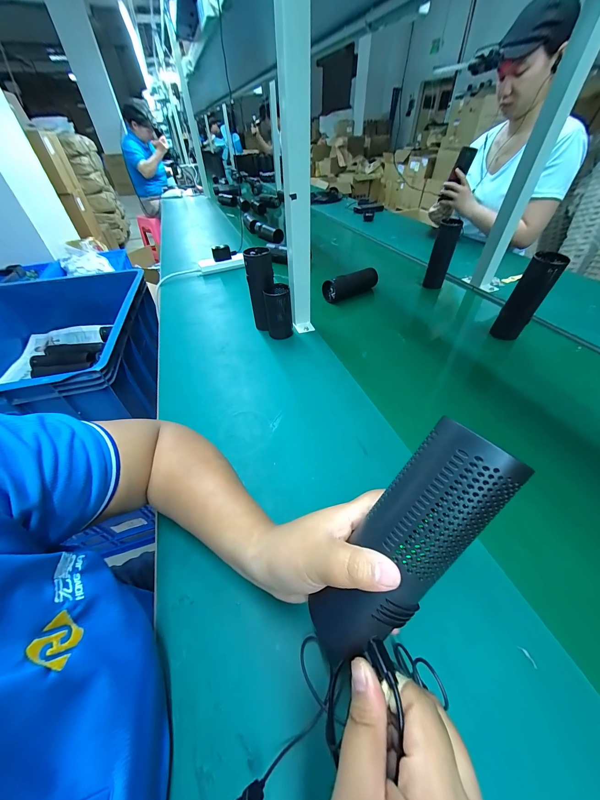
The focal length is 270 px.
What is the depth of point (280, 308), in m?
0.562
